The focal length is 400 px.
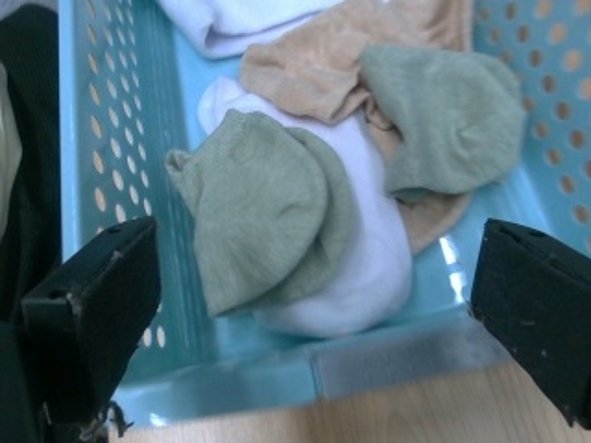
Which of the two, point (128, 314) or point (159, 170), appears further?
point (159, 170)

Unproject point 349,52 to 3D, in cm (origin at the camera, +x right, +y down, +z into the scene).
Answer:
(3.0, -9.3, 22.3)

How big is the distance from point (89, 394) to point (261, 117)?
0.13 meters

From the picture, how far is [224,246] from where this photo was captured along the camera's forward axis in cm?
16.3

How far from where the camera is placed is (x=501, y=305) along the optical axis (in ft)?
0.29

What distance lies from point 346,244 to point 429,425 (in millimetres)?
89

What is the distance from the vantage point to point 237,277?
16.0 centimetres

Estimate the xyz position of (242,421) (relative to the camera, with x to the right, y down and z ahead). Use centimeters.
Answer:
(-2.3, 8.9, 17.6)

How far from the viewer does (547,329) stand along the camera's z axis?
76 millimetres

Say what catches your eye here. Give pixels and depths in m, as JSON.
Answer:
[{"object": "tan sock", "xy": [320, 63], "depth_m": 0.226}, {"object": "green sock", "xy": [263, 211], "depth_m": 0.164}, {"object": "white sock", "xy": [366, 268], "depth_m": 0.178}]

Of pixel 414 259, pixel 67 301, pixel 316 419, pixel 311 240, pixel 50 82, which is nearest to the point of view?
pixel 67 301

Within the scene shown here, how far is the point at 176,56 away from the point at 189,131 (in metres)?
0.05

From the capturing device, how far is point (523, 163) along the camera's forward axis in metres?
0.21

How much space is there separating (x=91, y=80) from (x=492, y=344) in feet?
0.54

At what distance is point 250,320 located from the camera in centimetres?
19.1

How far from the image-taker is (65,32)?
143 millimetres

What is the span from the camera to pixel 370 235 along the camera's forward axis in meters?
0.18

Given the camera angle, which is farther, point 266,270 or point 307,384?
point 266,270
